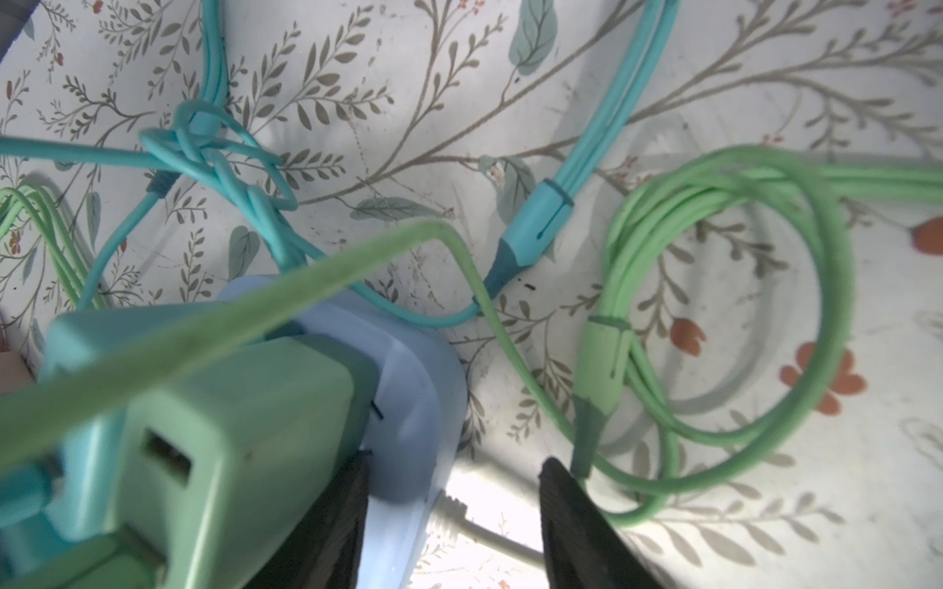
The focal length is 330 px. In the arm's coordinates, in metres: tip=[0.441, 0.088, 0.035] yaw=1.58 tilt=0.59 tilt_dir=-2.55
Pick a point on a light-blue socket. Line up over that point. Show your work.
Light-blue socket: at (413, 408)
Where the gripper would land: (464, 457)
Offset right in the image ≈ -0.009 m
Offset up in the image ≈ 0.019 m
Image right, in the arm's axes = (cos(yaw), sin(yaw)) = (cos(1.58), sin(1.58)) = (-0.009, 1.000)
Image up, in the arm's axes = (-sin(yaw), cos(yaw)) = (-1.000, -0.009)
Move = offset right × image right + offset up × image up = -0.009 × (-0.009, 1.000) + 0.019 × (-1.000, -0.009) = (-0.019, -0.009) m
Goal = tip + move = (0.441, 0.088) + (-0.019, -0.009) = (0.422, 0.079) m
Length of the move = √((-0.019)² + (-0.009)²) = 0.021 m
Lined up already (within 0.02 m)? 0.021 ≥ 0.02, so no
